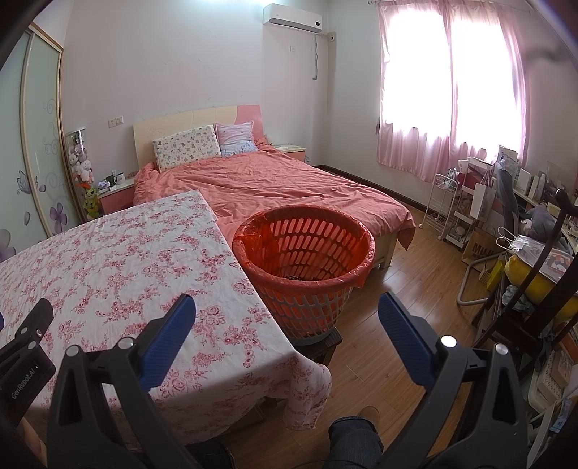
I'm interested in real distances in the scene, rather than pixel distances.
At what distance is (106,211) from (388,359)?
2513 millimetres

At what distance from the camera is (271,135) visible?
270.6cm

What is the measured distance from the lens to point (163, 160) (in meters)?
1.819

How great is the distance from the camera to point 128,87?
4.784 feet

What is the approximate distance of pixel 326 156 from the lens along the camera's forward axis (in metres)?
3.272

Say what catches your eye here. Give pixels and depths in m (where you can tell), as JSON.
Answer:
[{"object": "curtained window", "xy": [448, 87]}, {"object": "basket", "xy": [307, 278]}, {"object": "cloth", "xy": [307, 394], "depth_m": 0.255}]

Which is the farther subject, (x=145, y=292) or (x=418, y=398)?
(x=418, y=398)

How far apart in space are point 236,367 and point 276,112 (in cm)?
295.5

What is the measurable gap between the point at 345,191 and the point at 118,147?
227.6 cm

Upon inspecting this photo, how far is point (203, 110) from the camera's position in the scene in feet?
6.656

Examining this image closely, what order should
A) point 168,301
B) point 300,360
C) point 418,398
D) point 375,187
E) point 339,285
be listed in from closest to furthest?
point 300,360 < point 168,301 < point 339,285 < point 418,398 < point 375,187

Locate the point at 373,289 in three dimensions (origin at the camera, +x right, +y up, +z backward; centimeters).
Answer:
(52.8, -32.8, -126.8)

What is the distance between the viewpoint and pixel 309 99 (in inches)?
107.56

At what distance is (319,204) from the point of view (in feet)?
3.697

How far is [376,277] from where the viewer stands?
4.436 ft

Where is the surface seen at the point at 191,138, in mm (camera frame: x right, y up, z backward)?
(-975, 990, -1954)

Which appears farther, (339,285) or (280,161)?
(280,161)

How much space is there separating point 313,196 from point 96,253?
1.093 metres
